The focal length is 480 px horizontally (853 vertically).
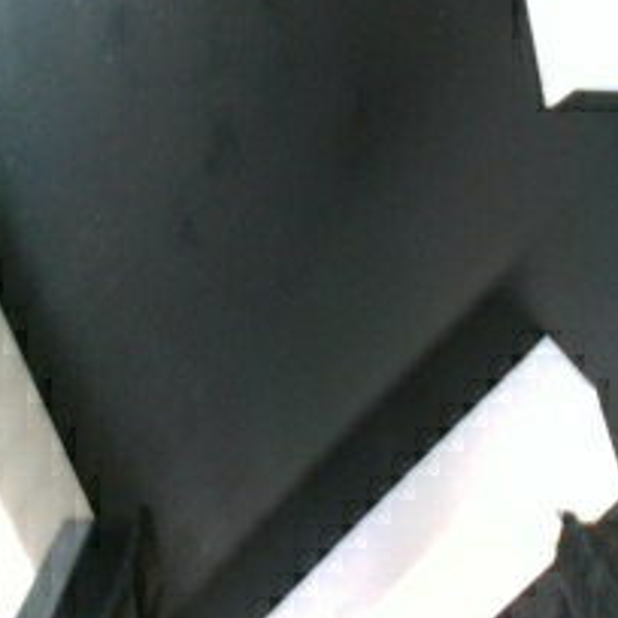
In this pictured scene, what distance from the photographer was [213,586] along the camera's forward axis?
0.568 ft

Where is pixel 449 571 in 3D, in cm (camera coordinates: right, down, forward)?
(4.1, 4.3, 13.8)

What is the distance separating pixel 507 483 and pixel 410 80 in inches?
2.87

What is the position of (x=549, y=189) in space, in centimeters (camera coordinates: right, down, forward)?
(7.7, -2.1, 15.1)

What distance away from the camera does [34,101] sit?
0.495 feet

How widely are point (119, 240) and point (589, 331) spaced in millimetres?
155

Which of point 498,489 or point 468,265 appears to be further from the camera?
point 468,265

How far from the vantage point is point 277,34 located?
0.479 ft

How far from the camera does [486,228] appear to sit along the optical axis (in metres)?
0.15

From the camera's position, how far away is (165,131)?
151 mm

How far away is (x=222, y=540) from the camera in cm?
17.0

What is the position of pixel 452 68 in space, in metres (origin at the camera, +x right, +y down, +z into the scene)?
(0.044, -0.042, 0.146)

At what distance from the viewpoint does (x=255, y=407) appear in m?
0.16

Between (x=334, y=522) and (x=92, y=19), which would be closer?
(x=92, y=19)

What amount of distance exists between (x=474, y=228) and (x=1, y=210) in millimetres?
151

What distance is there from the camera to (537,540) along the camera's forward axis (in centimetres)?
13.6

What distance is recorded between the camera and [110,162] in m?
0.15

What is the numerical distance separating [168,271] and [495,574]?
11.3cm

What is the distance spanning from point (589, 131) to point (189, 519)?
150mm

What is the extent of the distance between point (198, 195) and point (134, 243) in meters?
0.02
